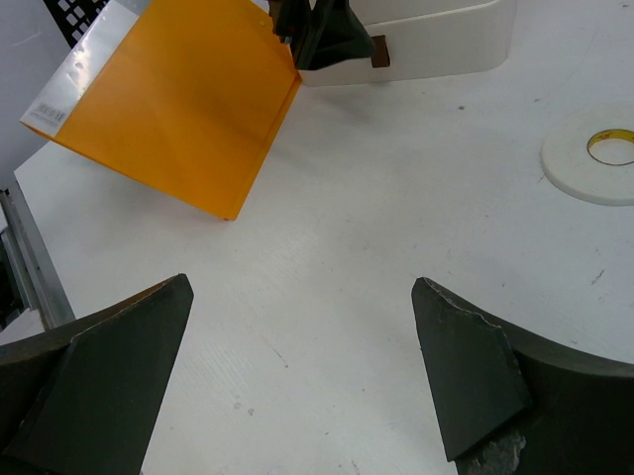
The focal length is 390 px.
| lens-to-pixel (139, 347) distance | 109 millimeters |
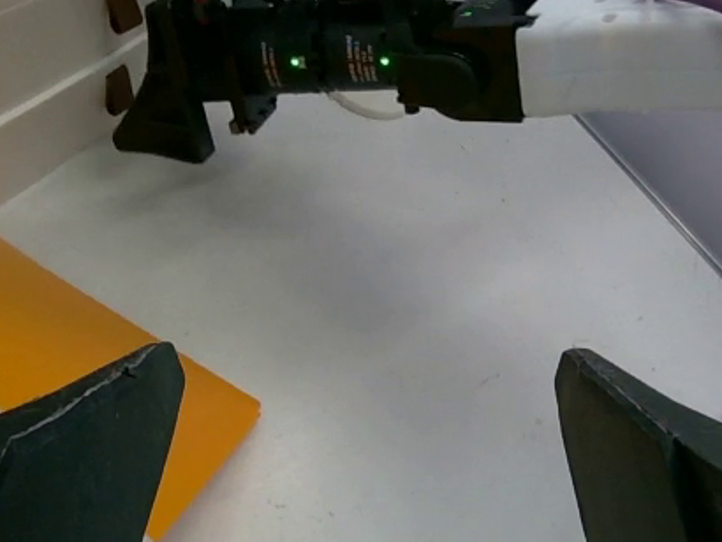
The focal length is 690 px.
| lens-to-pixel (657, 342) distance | 638 millimeters |
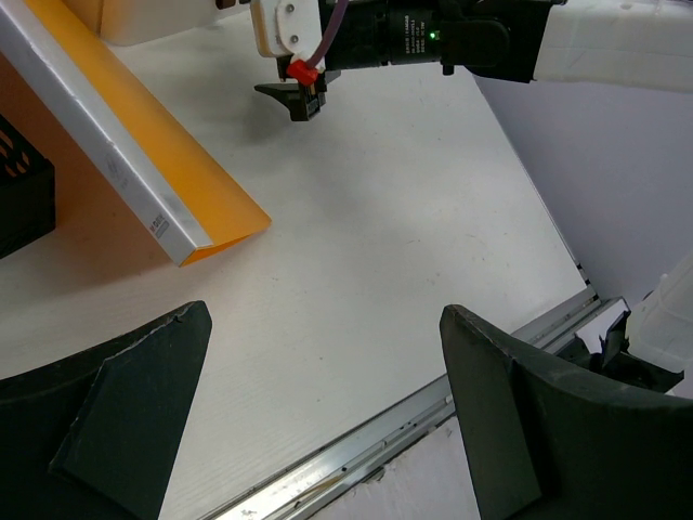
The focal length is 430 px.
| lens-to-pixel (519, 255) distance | 637 millimeters |
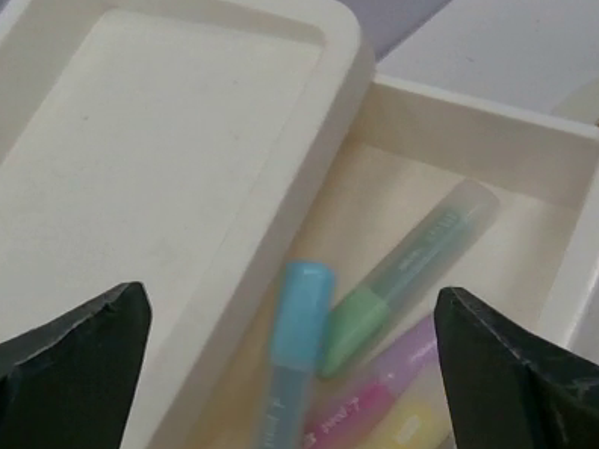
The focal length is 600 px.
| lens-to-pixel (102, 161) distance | 286 millimeters |
